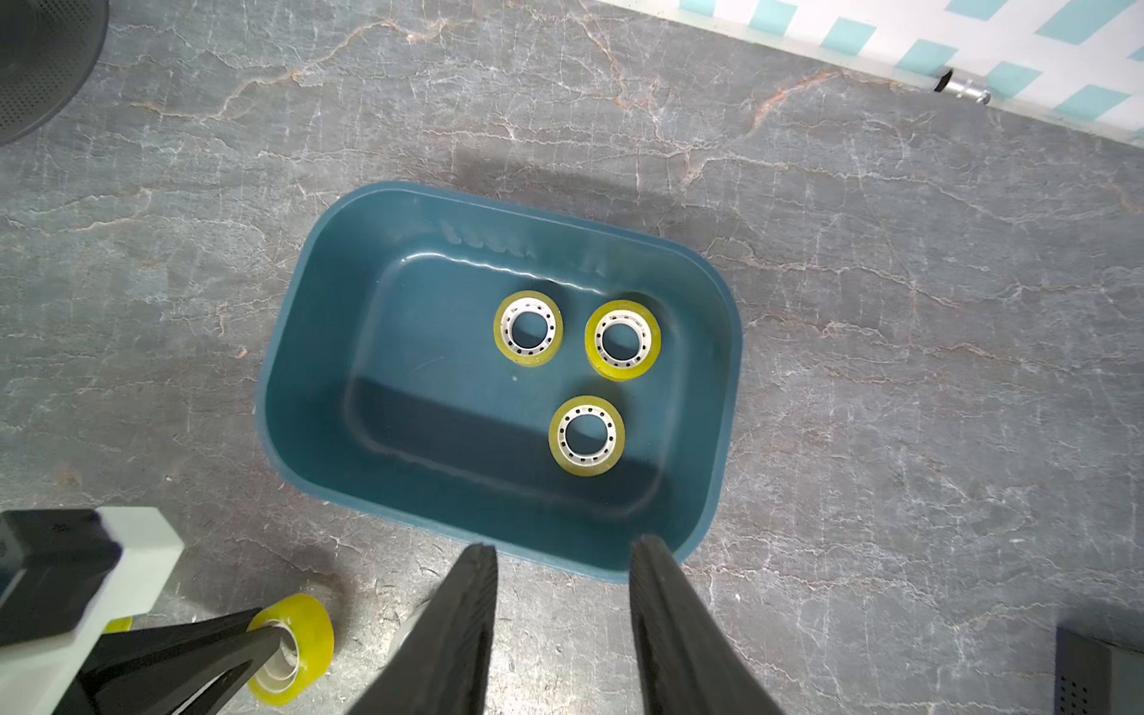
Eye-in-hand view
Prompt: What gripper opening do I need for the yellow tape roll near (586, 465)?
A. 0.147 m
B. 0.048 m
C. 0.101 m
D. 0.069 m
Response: B. 0.048 m

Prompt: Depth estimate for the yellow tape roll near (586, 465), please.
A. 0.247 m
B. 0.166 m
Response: A. 0.247 m

